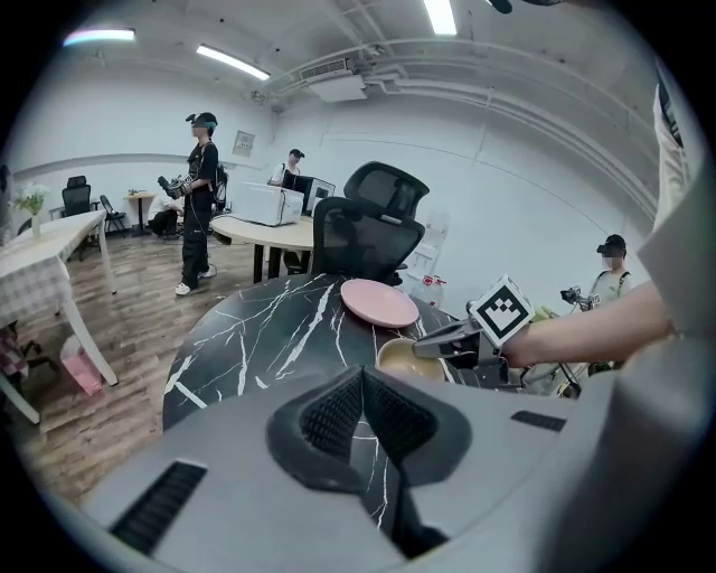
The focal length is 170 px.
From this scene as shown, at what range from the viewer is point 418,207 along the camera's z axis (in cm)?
205.4

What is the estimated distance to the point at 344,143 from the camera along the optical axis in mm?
2341

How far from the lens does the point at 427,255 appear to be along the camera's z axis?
1969 millimetres

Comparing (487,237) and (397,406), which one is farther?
(487,237)

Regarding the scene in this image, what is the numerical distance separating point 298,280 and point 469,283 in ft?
7.188

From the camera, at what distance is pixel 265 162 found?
332.6 cm

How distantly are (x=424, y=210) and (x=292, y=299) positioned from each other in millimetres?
2170

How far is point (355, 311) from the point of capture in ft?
1.404

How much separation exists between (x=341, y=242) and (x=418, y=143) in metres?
2.313

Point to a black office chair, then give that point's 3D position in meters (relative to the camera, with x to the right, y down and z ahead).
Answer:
(368, 218), at (0.038, -0.247, 0.593)

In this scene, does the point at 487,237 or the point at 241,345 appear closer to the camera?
the point at 241,345

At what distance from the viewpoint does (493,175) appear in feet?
4.992

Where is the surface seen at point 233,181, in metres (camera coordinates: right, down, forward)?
(-2.878, -2.407, 3.006)

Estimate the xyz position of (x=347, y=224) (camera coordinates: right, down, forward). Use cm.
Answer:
(-4.0, -22.6, 59.5)

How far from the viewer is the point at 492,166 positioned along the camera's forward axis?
4.908 feet

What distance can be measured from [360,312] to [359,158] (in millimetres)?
2787

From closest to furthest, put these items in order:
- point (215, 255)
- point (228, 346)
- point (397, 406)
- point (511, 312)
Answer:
1. point (397, 406)
2. point (511, 312)
3. point (228, 346)
4. point (215, 255)

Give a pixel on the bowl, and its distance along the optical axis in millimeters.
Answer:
[402,356], 298 millimeters

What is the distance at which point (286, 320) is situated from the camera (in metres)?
0.357
